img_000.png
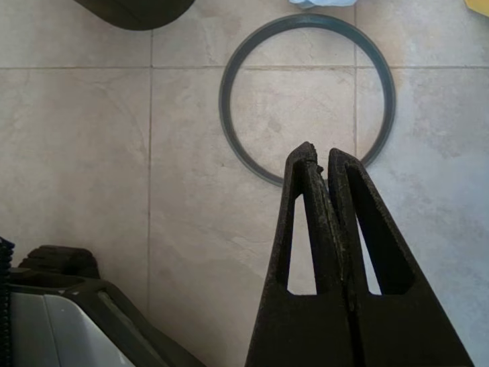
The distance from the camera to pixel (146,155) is 0.659 m.
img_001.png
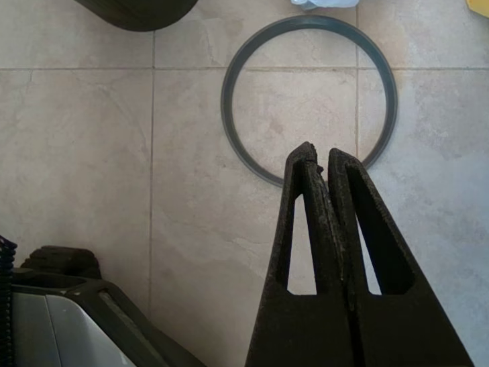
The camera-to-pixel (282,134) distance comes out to 0.632 m.
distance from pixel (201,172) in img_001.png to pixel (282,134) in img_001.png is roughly 0.132 m
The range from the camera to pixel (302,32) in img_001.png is 0.623 m.
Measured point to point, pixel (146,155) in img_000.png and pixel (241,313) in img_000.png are 0.272 m apart.
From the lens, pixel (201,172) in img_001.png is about 0.649 m away.
